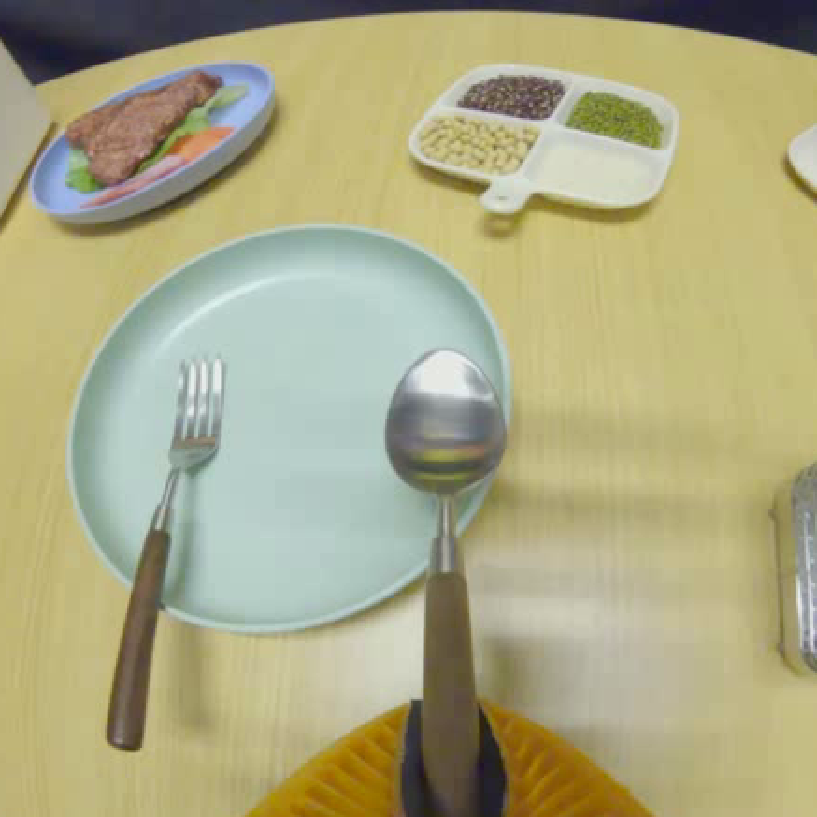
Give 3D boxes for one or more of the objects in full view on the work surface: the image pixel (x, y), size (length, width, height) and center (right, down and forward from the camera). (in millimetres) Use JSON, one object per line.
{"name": "light green plate", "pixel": [300, 516], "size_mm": [224, 197, 21], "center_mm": [-68, -5, 275]}

